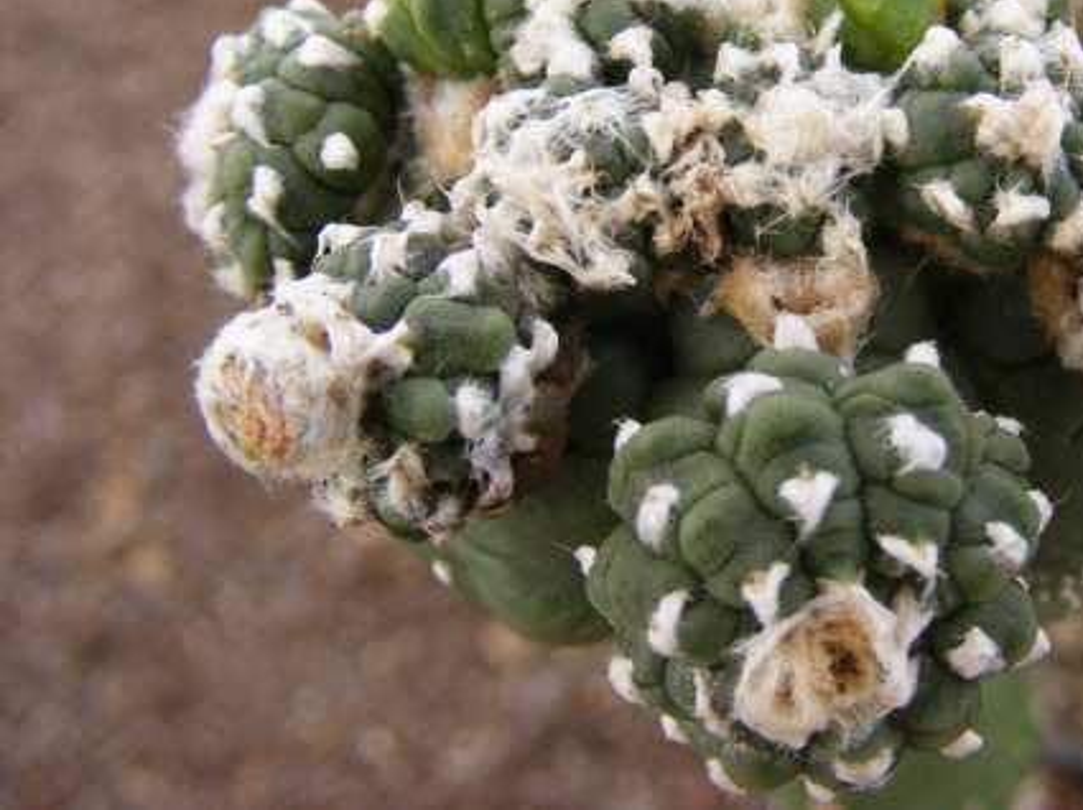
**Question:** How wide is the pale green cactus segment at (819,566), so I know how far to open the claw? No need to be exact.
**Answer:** 3 cm

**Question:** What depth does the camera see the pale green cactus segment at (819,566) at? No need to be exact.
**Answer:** 12 cm

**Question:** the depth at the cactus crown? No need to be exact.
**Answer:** 14 cm

